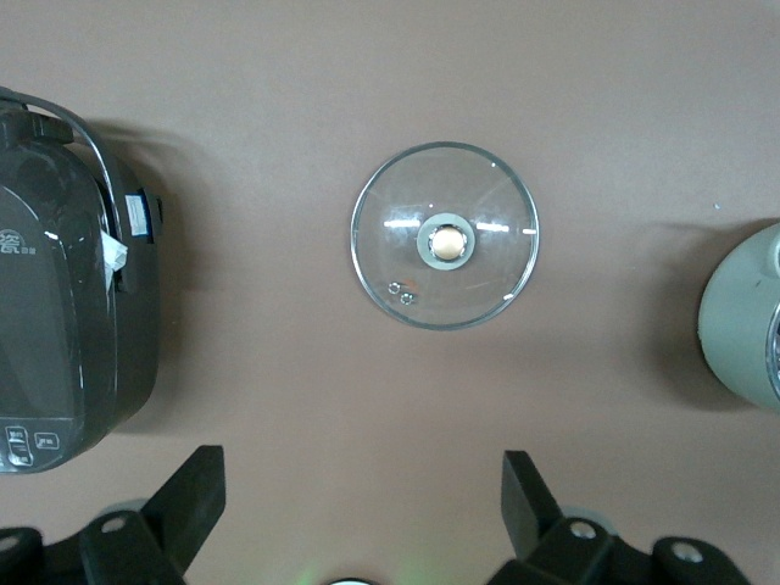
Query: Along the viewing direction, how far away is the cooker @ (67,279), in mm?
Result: Approx. 431 millimeters
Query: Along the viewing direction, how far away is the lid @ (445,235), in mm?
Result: Approx. 560 millimeters
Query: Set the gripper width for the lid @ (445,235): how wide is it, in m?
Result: Approx. 0.242 meters
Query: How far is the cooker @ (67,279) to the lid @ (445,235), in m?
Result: Approx. 0.388 meters
